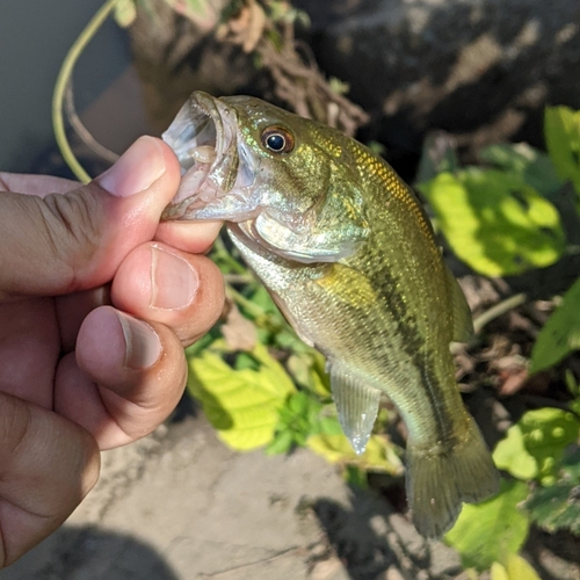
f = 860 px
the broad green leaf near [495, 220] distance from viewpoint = 32.2 centimeters.
